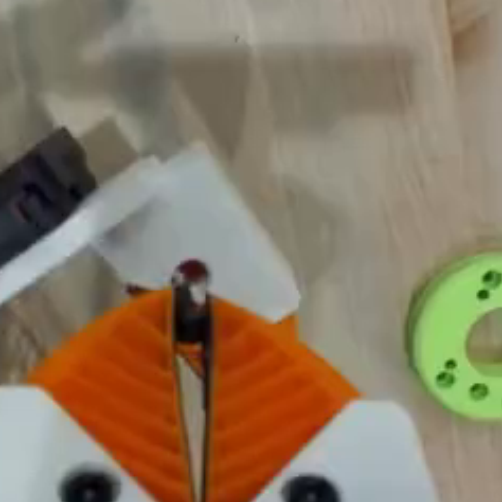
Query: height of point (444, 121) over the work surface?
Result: ~0 millimeters
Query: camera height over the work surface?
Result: ~397 millimeters
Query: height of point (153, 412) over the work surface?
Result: ~297 millimeters
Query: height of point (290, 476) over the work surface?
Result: ~312 millimeters
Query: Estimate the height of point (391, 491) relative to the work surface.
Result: ~315 millimeters
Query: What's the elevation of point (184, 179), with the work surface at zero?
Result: ~182 millimeters
